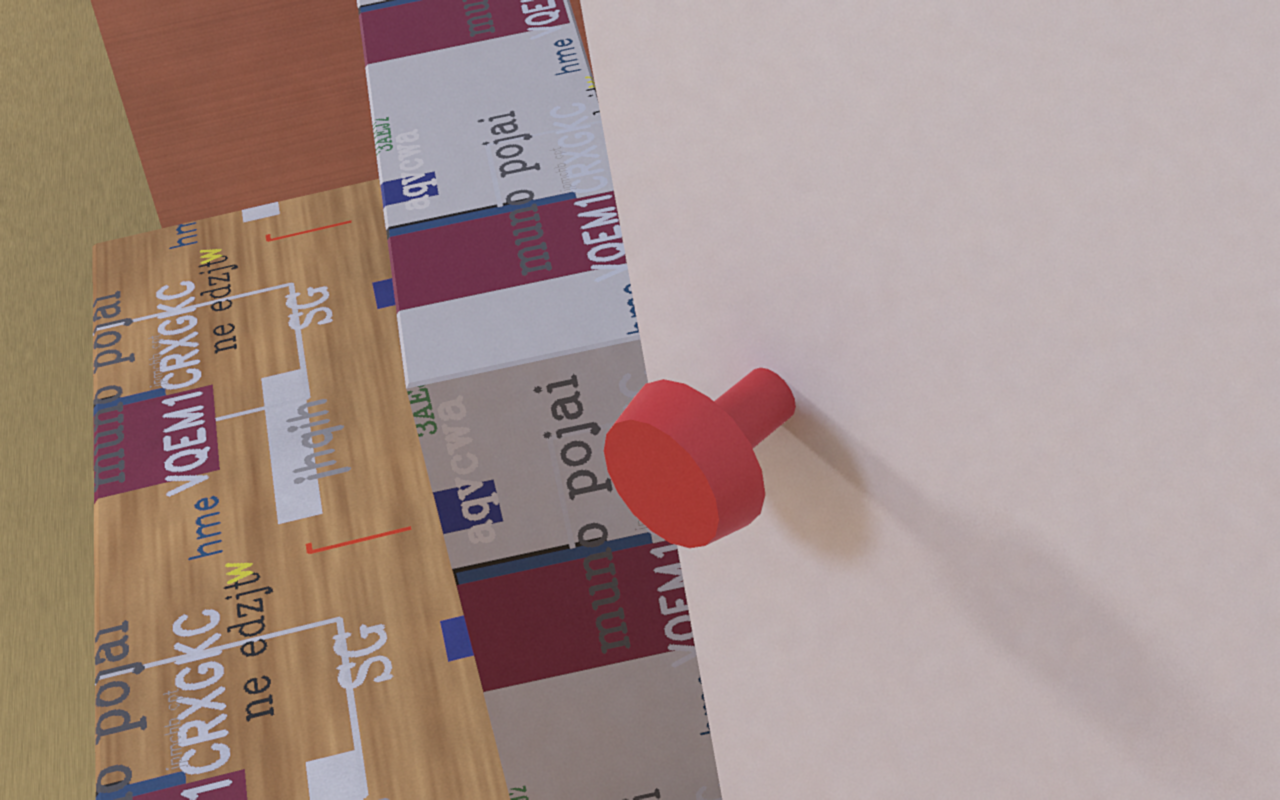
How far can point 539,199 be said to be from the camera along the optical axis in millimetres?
570

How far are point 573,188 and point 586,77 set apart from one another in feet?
0.191

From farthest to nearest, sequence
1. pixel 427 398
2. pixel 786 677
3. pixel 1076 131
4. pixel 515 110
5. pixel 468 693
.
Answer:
pixel 468 693 → pixel 515 110 → pixel 427 398 → pixel 786 677 → pixel 1076 131

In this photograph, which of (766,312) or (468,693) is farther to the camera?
(468,693)

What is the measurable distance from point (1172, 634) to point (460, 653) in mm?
350

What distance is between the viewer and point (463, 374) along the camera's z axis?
51.3 centimetres

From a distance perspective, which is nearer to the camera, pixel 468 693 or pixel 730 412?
pixel 730 412

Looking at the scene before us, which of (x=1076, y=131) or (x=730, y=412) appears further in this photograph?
(x=730, y=412)

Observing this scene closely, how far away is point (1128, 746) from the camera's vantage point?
1.193ft

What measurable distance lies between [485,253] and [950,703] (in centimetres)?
20.5

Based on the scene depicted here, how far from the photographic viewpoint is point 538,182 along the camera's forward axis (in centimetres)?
57.7

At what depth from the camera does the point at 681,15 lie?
0.344 m

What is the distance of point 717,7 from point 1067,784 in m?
0.141

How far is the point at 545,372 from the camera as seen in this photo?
516mm

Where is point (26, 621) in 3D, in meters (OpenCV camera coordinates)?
(-0.566, 0.204, 2.127)

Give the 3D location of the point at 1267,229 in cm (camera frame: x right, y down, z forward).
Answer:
(7.9, -2.1, 29.0)

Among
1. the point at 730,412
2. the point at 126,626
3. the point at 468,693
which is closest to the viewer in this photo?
the point at 730,412

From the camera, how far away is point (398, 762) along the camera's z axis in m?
0.632

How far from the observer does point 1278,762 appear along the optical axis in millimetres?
342

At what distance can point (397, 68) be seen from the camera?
2.102ft

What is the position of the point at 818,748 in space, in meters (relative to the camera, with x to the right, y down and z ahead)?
(0.033, 0.064, 0.426)

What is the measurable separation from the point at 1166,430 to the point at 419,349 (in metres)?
0.237

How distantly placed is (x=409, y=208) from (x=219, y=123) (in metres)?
0.674
